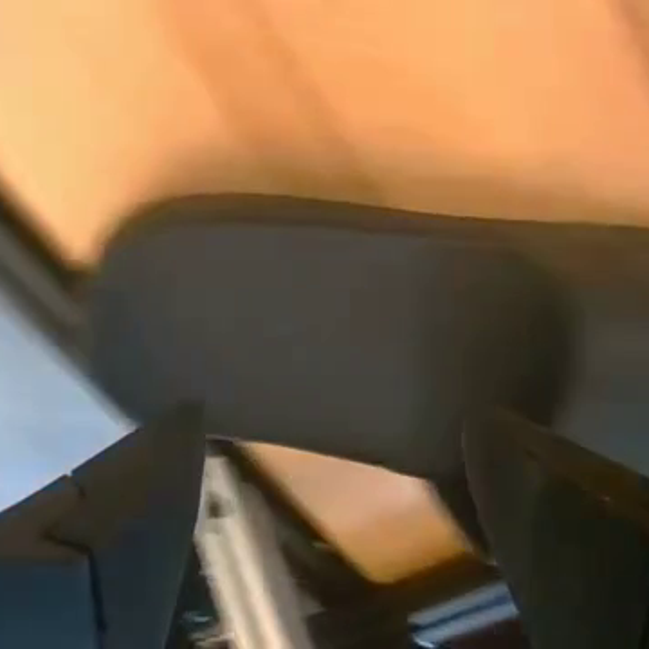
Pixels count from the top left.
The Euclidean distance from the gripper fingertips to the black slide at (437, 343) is 6.5 centimeters.
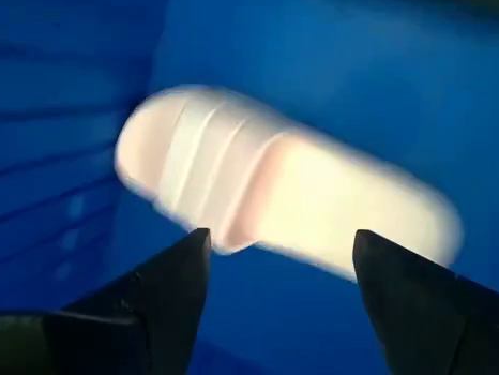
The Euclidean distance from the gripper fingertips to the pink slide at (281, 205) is 13.8 centimeters.
